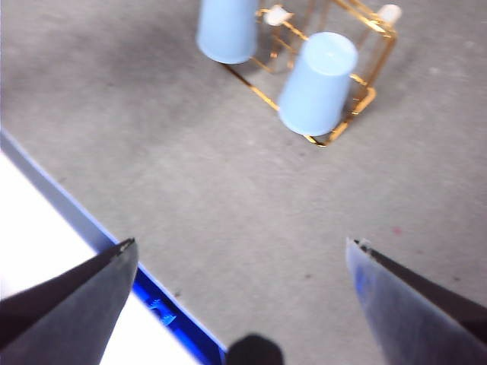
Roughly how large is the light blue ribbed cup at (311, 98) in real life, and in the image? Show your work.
True span ≈ 12.3 cm
Edges: (301, 134), (332, 33)
Apparent span = √((332 − 301)² + (134 − 33)²) = 106 px
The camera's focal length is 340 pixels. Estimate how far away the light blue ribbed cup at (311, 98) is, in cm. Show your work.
Depth = focal length × true span / apparent span = 340 × 12.3 / 106 = 39.5 cm
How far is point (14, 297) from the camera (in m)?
0.08
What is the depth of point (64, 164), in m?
0.46
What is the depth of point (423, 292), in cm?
9.3
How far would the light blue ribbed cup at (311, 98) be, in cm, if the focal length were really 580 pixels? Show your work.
Depth = focal length × true span / apparent span = 580 × 12.3 / 106 = 67.3 cm
